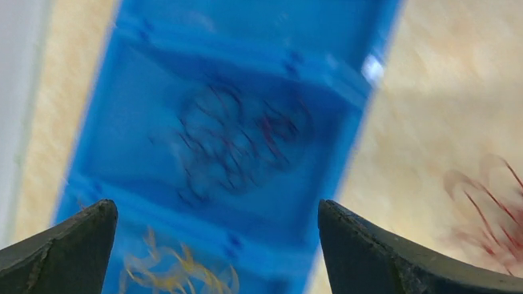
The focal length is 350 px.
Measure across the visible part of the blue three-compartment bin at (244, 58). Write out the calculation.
True size ≈ 23.8 cm
Edges: (86, 113), (335, 192)
Size in pixels = √((335 - 86)² + (192 - 113)²) = 261 px
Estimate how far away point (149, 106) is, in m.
0.386
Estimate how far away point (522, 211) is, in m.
0.309
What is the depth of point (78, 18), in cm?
46.7
